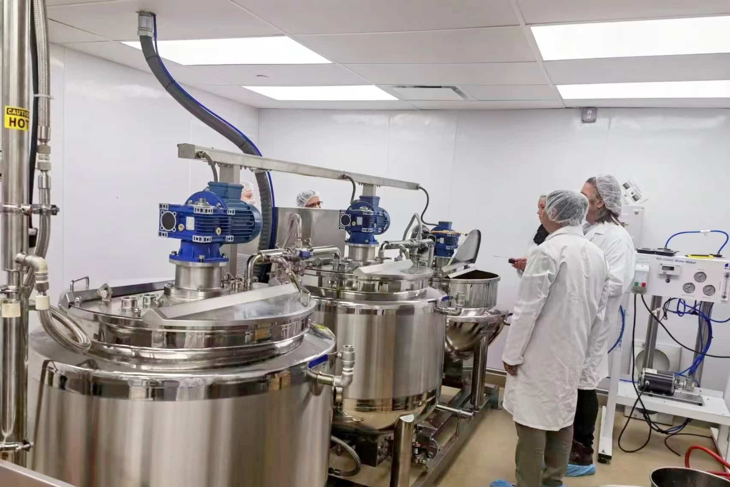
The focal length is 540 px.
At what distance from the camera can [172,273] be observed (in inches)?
163

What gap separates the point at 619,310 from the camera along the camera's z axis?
3104 millimetres

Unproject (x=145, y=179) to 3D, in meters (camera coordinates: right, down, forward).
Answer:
(-1.48, -0.44, 3.64)

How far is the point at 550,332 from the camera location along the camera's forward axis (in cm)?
229

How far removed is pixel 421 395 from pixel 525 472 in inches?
23.6

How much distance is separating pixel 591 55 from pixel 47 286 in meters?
2.41

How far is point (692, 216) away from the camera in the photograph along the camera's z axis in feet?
11.9

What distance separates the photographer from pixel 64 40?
9.48 ft

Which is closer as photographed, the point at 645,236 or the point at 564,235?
the point at 564,235

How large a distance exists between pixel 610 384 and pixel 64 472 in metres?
2.85

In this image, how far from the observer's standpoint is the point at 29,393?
3.99 ft

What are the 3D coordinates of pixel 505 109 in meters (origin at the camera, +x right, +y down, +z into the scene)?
(1.07, -1.02, 4.07)

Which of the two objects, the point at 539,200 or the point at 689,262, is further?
the point at 539,200

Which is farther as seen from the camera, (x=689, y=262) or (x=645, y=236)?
(x=645, y=236)

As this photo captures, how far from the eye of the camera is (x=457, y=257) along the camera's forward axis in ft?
11.2

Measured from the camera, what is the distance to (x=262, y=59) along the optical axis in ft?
9.86

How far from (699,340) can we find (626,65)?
1907 millimetres

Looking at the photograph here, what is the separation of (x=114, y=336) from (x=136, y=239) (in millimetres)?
2594

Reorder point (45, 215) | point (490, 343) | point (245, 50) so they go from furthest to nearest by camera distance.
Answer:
1. point (490, 343)
2. point (245, 50)
3. point (45, 215)

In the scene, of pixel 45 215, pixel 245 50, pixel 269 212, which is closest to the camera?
pixel 45 215

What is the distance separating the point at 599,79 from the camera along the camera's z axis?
2.92 metres

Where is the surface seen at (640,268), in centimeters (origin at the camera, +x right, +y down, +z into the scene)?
(155, 14, 303)

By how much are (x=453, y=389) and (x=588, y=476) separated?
124 cm
